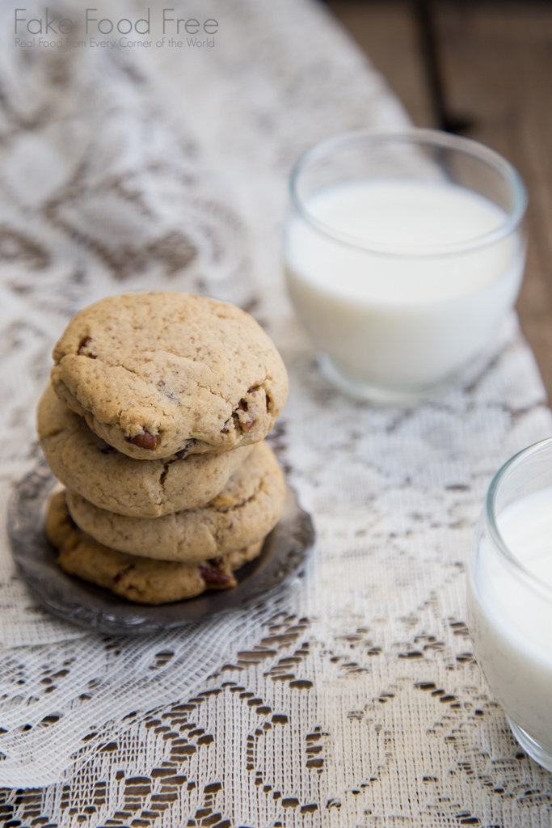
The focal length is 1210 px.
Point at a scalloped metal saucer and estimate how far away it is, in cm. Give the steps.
Location: (129, 613)
Edges: (18, 563), (298, 573)
Apparent span = √((298 − 18)² + (573 − 563)²) = 280 px
Real span ≈ 9.0 cm
Distance = focal length × real span / apparent span = 1210 × 9.0 / 280 = 38.9 cm
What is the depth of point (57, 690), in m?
0.372
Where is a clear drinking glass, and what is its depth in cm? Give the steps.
Location: (403, 255)
Edges: (376, 400), (425, 129)
Apparent span = √((425 − 376)² + (400 − 129)²) = 275 px
Real span ≈ 10.6 cm
Distance = focal length × real span / apparent span = 1210 × 10.6 / 275 = 46.6 cm
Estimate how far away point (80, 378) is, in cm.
35.1
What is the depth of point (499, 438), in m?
0.461
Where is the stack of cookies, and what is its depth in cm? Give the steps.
Location: (162, 444)
Edges: (154, 602), (170, 292)
Apparent span = √((170 − 154)² + (602 − 292)²) = 310 px
Real span ≈ 9.3 cm
Distance = focal length × real span / apparent span = 1210 × 9.3 / 310 = 36.3 cm
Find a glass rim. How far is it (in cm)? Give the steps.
Location: (419, 140)
Edges: (288, 179), (525, 198)
Apparent span = √((525 − 288)² + (198 − 179)²) = 238 px
Real span ≈ 9.4 cm
Distance = focal length × real span / apparent span = 1210 × 9.4 / 238 = 47.8 cm
